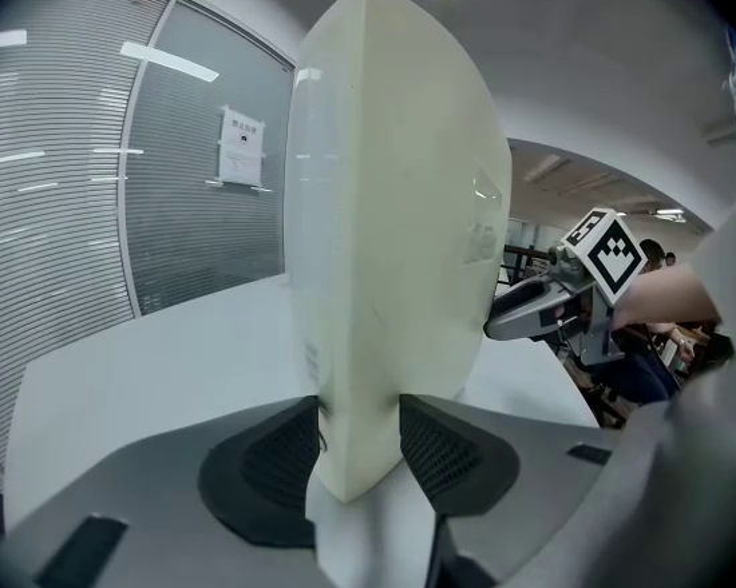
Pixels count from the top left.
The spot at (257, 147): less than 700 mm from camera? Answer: no
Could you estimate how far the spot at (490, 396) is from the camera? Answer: 259 mm
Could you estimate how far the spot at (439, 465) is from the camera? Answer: 62 mm
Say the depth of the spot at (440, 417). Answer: 68 mm
